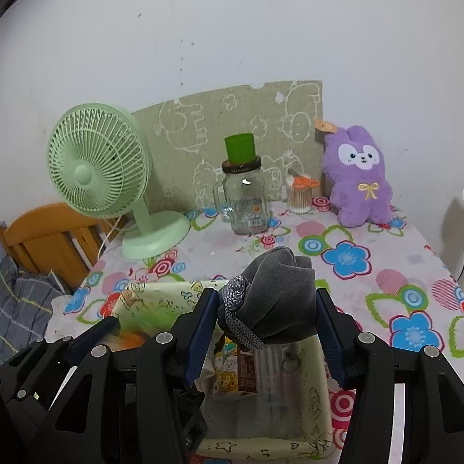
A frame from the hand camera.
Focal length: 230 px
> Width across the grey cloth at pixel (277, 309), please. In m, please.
Roughly 0.033 m.
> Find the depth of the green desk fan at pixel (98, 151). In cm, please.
Roughly 25.9 cm.
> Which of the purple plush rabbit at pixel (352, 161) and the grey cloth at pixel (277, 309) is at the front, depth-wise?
The grey cloth.
